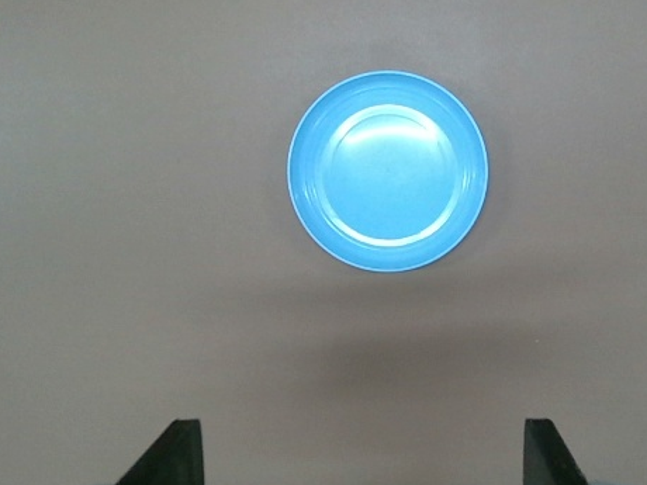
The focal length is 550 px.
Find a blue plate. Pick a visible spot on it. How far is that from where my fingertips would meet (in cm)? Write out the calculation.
Where the fingertips would meet: pixel (365, 431), depth ~ 16.4 cm
Blue plate: pixel (387, 152), depth ~ 55.0 cm
Forward = object depth - fingertip depth = 55.0 - 16.4 = 38.6 cm
Right of the fingertips ~ -0.2 cm
Down from the fingertips ~ -13.6 cm
Straight-line distance = sqrt(forward**2 + right**2 + down**2) = sqrt(38.6**2 + (-0.2)**2 + (-13.6)**2) = 40.9 cm
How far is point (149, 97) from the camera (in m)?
0.555
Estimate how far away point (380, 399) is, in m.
0.590
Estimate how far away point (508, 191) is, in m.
0.558
